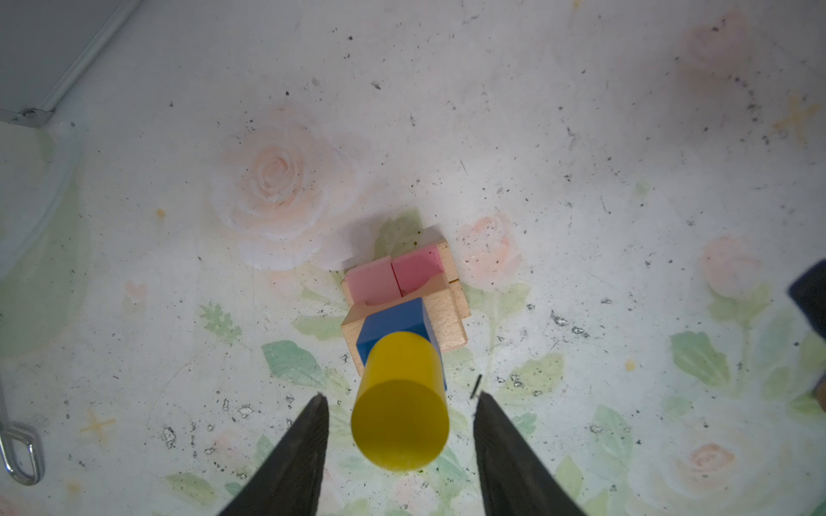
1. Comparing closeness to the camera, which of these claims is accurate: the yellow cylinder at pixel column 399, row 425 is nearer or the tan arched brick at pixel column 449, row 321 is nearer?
the yellow cylinder is nearer
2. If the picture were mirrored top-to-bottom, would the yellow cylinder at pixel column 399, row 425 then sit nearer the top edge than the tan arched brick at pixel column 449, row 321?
yes
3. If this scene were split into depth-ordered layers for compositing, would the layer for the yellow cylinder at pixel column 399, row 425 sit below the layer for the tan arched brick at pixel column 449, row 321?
no
